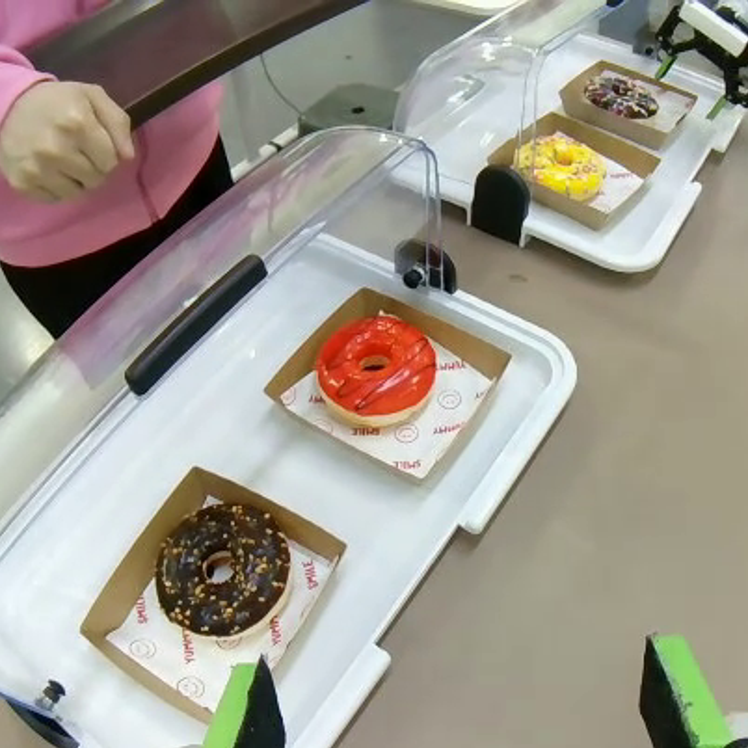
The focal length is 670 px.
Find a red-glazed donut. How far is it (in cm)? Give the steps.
Position in the image: (378, 363)
Endpoints: (317, 372), (434, 372)
Size in pixels = 434 − 317 = 117 px
Physical size ≈ 8.7 cm
Depth = focal length × physical size / size in pixels = 670 × 8.7 / 117 = 49.8 cm
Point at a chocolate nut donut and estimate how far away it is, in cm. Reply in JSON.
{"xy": [226, 559], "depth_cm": 41.9}
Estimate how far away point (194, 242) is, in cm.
35.2
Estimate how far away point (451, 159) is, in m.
0.681
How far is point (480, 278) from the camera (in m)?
0.595
